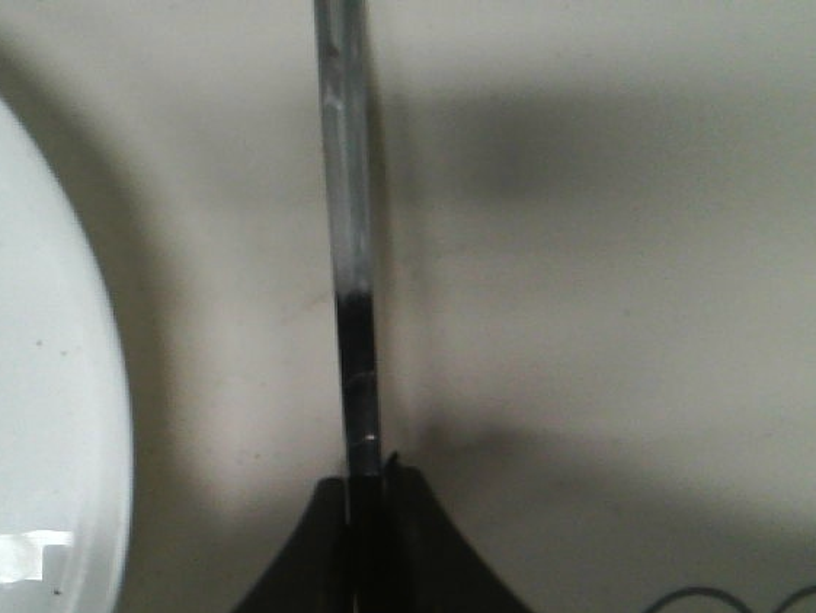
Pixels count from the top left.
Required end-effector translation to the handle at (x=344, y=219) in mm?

left 6 mm; up 44 mm; forward 32 mm

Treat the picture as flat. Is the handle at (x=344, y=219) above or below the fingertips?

above

